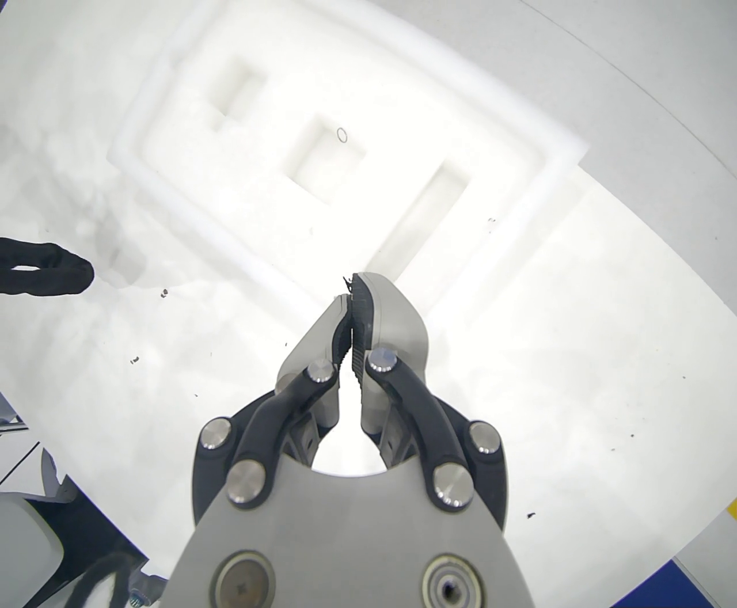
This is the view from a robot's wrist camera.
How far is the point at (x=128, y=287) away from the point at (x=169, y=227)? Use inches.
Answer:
3.1 in
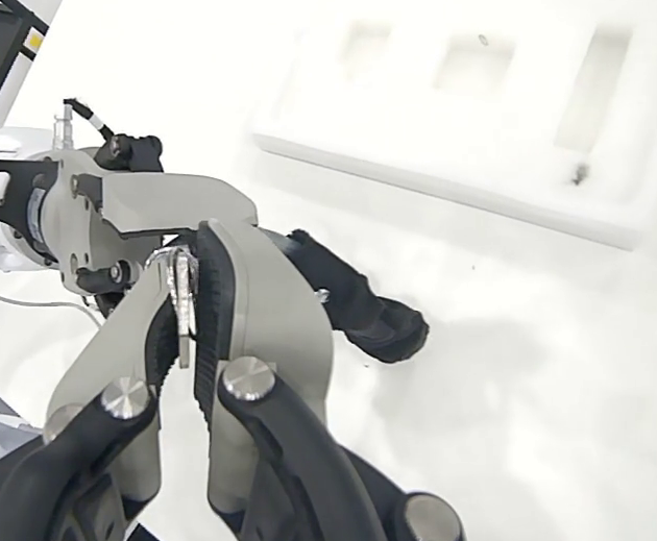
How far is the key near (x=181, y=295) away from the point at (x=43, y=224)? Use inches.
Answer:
6.8 in
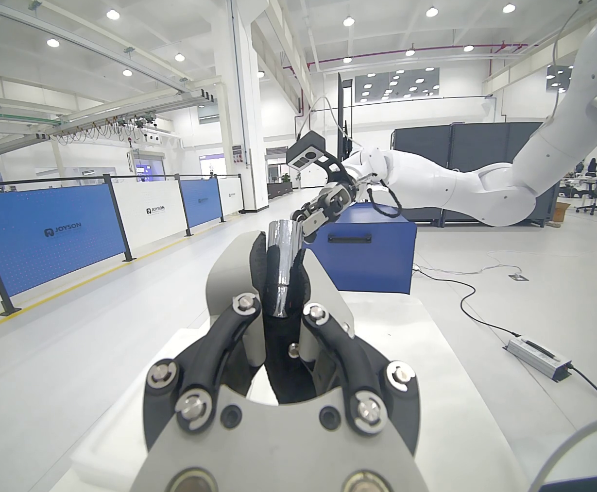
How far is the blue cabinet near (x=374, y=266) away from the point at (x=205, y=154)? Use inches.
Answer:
281.9 in
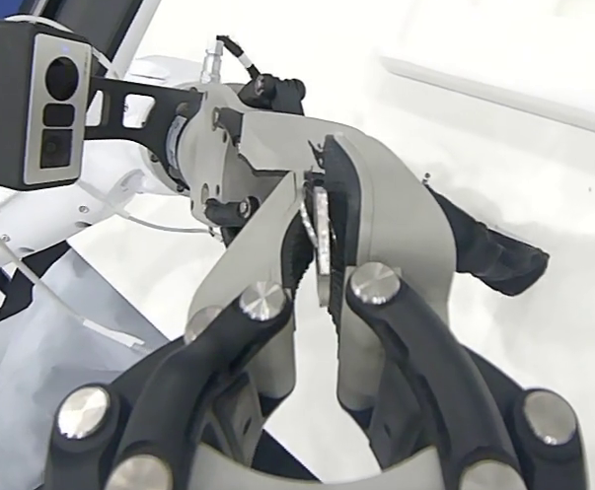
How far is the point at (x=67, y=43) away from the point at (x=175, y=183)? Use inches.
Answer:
4.7 in
